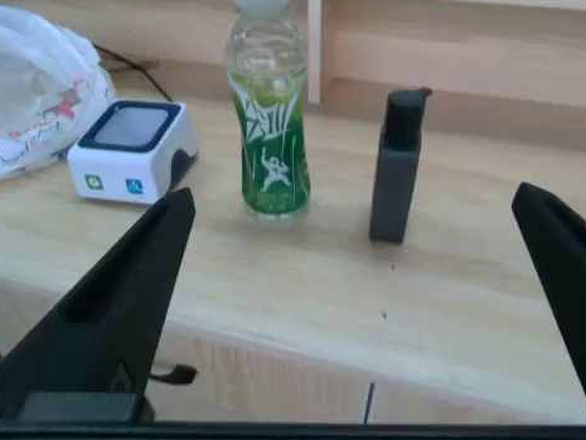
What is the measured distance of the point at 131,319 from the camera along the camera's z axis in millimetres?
84

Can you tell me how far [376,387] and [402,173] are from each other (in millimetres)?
172

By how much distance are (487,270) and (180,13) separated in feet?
2.151

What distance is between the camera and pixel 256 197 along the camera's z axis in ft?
1.317

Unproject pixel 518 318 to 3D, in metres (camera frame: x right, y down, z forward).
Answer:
(0.193, 0.085, 0.338)

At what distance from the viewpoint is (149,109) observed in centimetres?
48.7

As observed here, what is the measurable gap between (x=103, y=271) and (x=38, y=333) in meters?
0.017

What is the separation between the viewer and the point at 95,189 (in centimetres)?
45.6

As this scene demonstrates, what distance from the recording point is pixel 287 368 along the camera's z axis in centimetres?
33.8

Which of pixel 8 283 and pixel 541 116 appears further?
pixel 541 116

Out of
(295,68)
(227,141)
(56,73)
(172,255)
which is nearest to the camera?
(172,255)

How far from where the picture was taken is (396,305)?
13.98 inches

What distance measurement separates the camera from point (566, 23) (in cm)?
52.2

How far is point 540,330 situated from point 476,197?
0.170 metres

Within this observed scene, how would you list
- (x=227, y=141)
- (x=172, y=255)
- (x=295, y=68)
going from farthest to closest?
1. (x=227, y=141)
2. (x=295, y=68)
3. (x=172, y=255)

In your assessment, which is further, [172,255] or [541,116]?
[541,116]

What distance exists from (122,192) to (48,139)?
0.460 feet

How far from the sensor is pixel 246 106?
1.110ft

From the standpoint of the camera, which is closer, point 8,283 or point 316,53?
point 8,283

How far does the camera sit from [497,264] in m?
0.379

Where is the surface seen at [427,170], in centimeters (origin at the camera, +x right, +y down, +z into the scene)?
(16.4, -6.0, 48.9)

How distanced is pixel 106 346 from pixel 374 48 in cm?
65.8

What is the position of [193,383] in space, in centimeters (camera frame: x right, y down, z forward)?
(-9.9, 16.5, 42.3)
